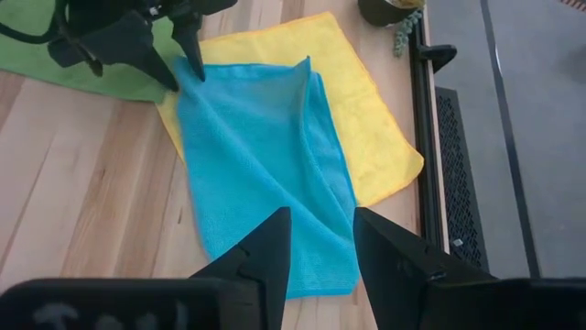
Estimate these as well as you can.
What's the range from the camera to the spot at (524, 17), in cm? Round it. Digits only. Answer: 223
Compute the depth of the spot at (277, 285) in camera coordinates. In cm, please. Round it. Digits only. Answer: 8
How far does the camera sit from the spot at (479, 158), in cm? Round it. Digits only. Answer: 166
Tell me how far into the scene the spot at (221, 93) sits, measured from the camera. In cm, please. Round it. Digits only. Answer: 37
